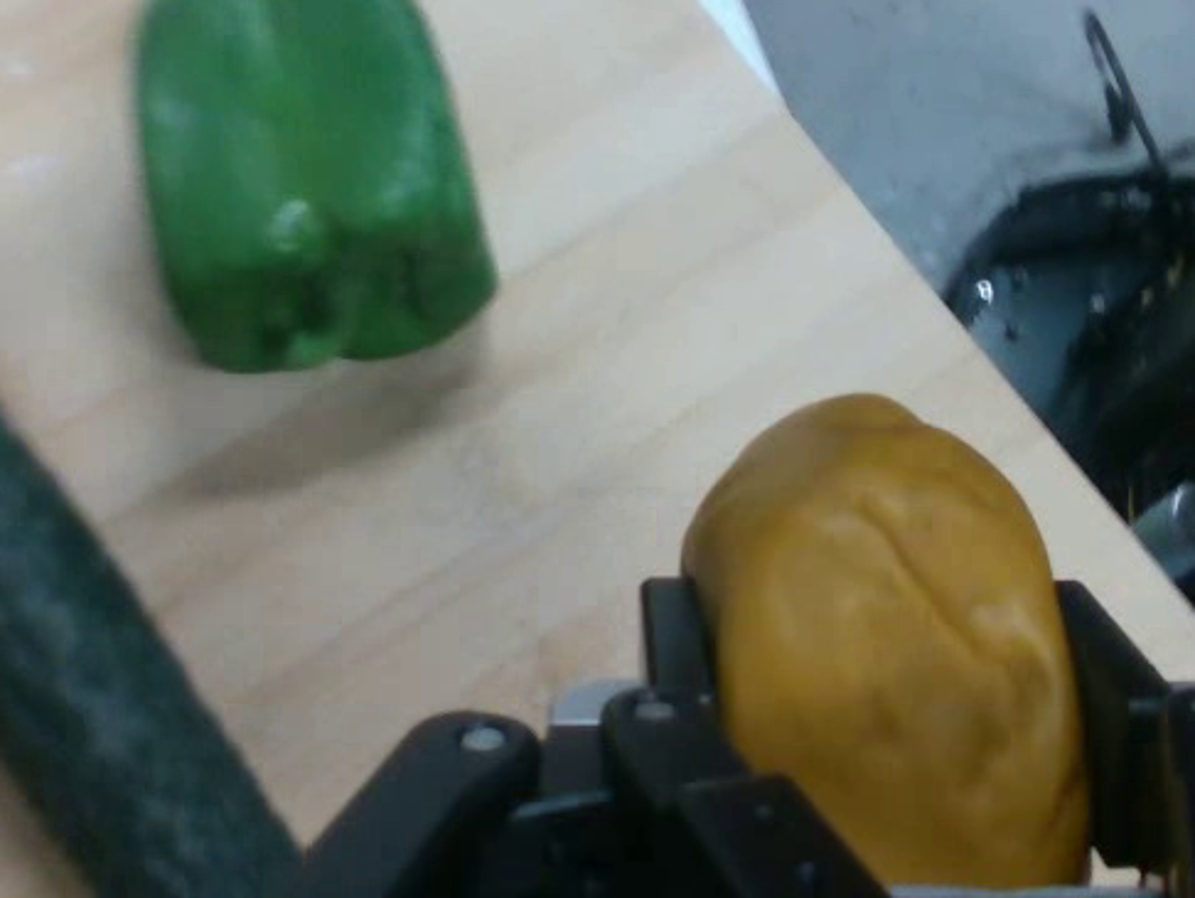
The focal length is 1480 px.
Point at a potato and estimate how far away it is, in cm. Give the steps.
Pixel: (893, 645)
Edges: (719, 694), (1060, 617)
Size in pixels = sqrt((1060 - 719)^2 + (694 - 617)^2) = 350 px
Actual size ≈ 3.7 cm
Distance = focal length * actual size / size in pixels = 1480 * 3.7 / 350 = 15.6 cm
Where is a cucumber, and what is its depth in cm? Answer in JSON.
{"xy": [30, 645], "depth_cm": 26.8}
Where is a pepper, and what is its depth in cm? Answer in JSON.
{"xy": [303, 146], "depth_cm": 27.1}
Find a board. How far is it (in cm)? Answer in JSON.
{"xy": [569, 417], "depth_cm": 32.4}
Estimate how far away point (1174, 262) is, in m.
0.751
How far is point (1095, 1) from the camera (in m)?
1.048
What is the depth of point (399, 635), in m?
0.307
